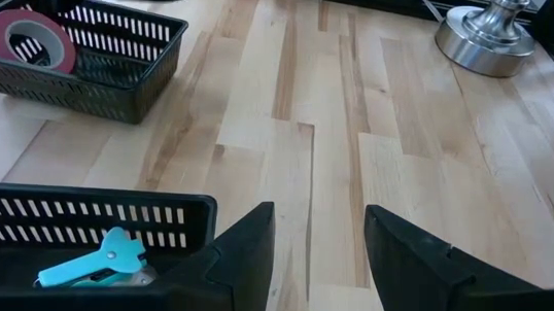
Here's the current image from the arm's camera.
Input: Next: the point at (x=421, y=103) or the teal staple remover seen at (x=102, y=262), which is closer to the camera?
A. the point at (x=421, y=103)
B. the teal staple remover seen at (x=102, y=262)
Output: B. the teal staple remover seen at (x=102, y=262)
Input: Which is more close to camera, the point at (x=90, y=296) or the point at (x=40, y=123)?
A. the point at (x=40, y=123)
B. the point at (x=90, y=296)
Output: B. the point at (x=90, y=296)
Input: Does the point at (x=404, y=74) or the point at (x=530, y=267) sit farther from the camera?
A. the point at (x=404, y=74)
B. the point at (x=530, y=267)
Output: A. the point at (x=404, y=74)
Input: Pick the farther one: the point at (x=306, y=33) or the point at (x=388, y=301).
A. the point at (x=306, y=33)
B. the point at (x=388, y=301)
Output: A. the point at (x=306, y=33)
